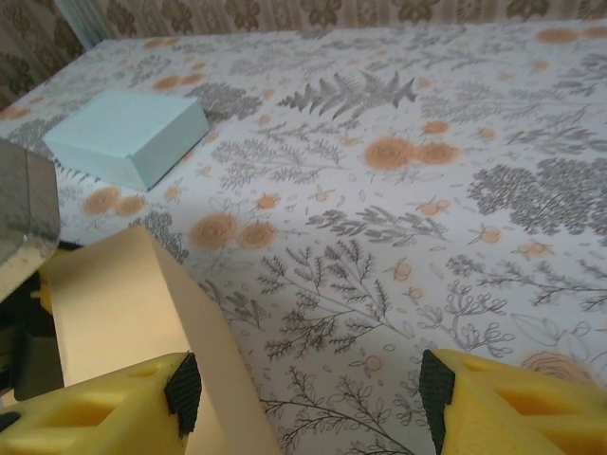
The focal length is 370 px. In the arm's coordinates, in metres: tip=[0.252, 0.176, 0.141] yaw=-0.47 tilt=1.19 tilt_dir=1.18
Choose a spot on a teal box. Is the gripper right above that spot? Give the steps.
Teal box: at (127, 136)
Going straight down, the gripper lands: below the image
Error right in the image ≈ -0.197 m
Error up in the image ≈ 0.281 m
Image right, in the arm's axes = (cos(yaw), sin(yaw)) = (cos(-0.47), sin(-0.47)) = (0.892, -0.453)
Image up, in the arm's axes = (-sin(yaw), cos(yaw)) = (0.453, 0.892)
Move = error right × image right + error up × image up = -0.197 × (0.892, -0.453) + 0.281 × (0.453, 0.892) = (-0.048, 0.340) m
New position = tip + move = (0.252, 0.176) + (-0.048, 0.340) = (0.204, 0.516) m
Length of the move = √((-0.048)² + 0.340²) = 0.343 m
Lined up (within 0.02 m)? 0.343 ≥ 0.02, so no
